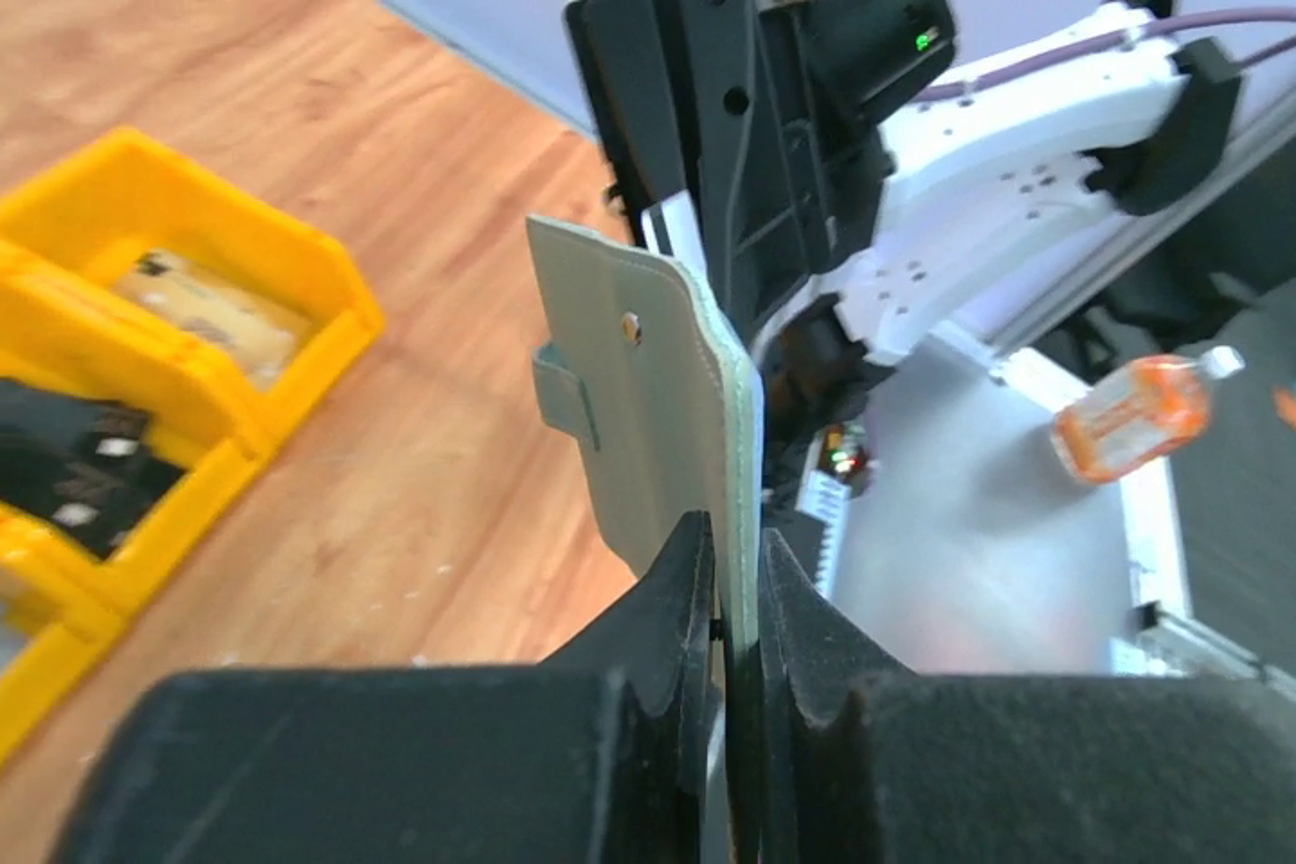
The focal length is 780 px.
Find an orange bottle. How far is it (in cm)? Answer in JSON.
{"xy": [1145, 413], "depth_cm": 82.3}
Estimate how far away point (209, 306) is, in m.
0.506
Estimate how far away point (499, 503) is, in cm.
55.0
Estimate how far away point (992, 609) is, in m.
0.737
